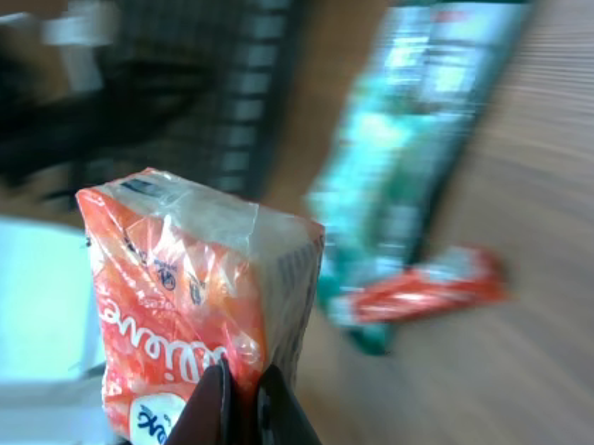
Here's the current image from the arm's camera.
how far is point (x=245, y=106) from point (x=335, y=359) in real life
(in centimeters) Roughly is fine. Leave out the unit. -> 36
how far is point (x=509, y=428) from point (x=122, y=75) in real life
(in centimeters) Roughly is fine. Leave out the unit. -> 37
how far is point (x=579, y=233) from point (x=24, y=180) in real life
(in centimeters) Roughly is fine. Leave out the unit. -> 40
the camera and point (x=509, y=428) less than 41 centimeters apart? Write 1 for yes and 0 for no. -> 1
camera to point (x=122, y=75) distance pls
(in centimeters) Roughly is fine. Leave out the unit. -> 38
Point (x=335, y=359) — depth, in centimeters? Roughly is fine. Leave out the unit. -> 42
